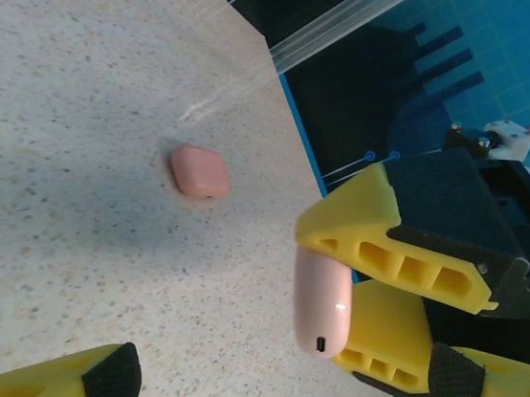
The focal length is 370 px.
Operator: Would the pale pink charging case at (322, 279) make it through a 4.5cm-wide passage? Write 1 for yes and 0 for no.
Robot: 1
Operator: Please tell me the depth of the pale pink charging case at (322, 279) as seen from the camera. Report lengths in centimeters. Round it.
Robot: 13cm
